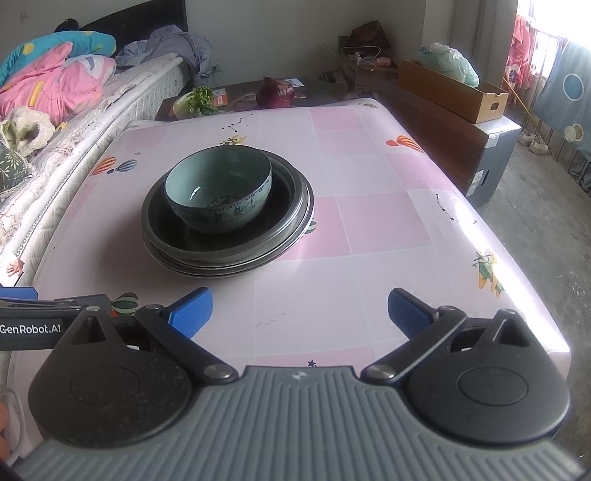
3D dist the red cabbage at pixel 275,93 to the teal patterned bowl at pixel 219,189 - 17.3 inches
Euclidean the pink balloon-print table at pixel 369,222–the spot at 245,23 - 73.1 inches
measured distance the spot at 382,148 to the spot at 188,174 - 12.7 inches
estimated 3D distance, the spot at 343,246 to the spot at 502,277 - 8.0 inches
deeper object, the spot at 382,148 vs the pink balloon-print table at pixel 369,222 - the spot at 382,148
